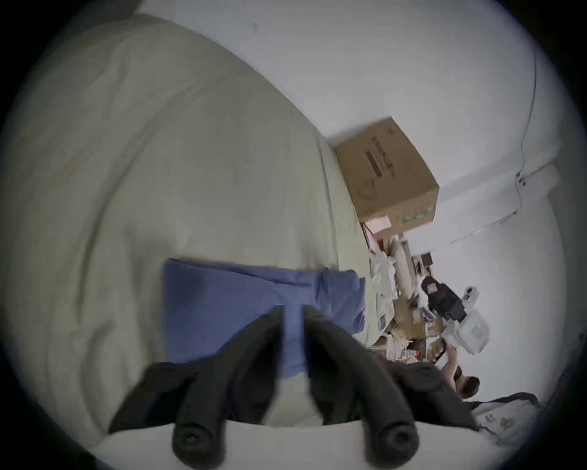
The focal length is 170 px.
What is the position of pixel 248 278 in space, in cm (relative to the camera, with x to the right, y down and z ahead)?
(-5.7, 5.4, 21.0)

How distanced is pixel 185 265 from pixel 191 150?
16.5 cm

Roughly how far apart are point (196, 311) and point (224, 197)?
15.5cm

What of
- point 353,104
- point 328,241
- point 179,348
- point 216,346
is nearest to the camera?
point 179,348

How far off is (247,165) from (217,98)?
19.6 cm

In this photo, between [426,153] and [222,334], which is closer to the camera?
[222,334]

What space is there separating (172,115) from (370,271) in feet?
2.89

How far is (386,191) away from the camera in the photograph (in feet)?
2.78

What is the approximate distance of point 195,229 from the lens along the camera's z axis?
0.593 feet

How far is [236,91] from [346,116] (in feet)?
2.66

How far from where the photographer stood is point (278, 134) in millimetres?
457

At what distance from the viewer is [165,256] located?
0.468 feet

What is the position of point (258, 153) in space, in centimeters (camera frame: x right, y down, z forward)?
(-7.5, -17.3, 33.6)

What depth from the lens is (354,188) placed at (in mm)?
975

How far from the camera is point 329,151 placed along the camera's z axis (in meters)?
0.98

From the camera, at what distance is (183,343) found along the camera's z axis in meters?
0.12

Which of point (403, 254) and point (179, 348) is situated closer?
point (179, 348)

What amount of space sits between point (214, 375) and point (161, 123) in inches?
11.50

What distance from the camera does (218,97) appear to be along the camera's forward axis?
287 millimetres

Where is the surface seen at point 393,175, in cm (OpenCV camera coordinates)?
(55.8, -34.0, 83.3)

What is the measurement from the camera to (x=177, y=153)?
0.600ft

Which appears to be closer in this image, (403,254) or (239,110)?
(239,110)

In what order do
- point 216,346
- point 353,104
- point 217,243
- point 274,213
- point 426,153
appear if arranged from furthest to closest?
point 426,153
point 353,104
point 274,213
point 217,243
point 216,346
